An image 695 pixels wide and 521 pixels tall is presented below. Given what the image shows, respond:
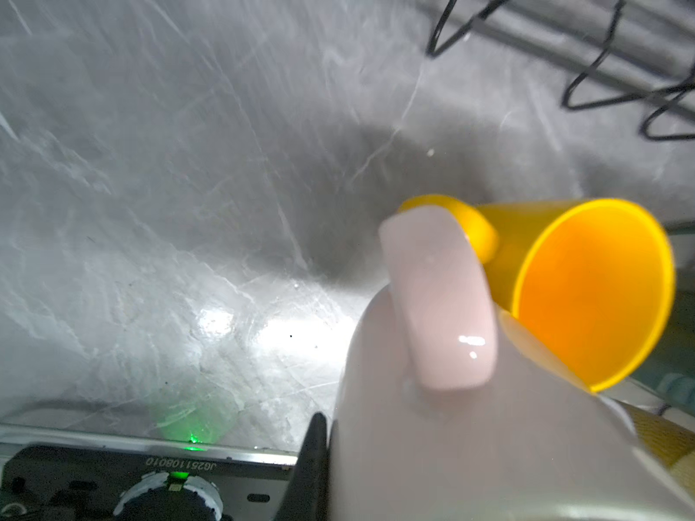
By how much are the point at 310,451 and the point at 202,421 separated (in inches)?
6.60

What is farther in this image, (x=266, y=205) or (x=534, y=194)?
(x=534, y=194)

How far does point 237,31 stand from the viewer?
0.561 feet

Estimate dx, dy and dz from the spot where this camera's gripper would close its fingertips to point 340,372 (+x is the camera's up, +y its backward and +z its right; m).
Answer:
(-0.025, -0.121, -0.003)

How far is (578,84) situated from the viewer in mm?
215

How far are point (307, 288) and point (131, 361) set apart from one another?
0.12m

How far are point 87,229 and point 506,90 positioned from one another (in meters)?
0.28

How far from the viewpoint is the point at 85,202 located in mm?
170

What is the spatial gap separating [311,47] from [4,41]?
0.531 ft

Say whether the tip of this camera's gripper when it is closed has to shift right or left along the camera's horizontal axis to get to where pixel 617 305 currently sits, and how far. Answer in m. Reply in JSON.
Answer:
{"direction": "right", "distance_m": 0.134}

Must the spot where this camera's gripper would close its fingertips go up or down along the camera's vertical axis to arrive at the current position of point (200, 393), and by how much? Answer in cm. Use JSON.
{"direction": "down", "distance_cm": 3.3}

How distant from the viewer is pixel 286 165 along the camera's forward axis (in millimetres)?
187

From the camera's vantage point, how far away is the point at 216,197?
0.597ft

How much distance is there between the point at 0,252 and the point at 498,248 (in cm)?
27.3

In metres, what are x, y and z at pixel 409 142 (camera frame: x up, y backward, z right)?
(0.074, -0.199, 0.042)

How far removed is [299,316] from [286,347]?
2.3 cm

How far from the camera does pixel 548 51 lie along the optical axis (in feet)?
0.68

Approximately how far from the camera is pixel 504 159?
0.21 m

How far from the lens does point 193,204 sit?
180mm

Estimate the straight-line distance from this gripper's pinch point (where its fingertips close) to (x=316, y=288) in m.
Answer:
0.12

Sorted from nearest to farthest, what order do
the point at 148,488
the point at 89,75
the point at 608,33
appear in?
the point at 89,75 < the point at 148,488 < the point at 608,33

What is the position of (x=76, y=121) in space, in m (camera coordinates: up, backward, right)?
(0.074, -0.163, -0.153)

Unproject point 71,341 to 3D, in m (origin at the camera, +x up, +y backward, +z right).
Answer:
(-0.047, -0.179, -0.172)

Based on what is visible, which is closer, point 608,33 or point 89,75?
point 89,75

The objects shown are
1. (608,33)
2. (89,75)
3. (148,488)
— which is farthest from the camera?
(608,33)

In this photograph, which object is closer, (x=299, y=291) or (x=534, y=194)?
(x=299, y=291)

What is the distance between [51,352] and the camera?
0.583ft
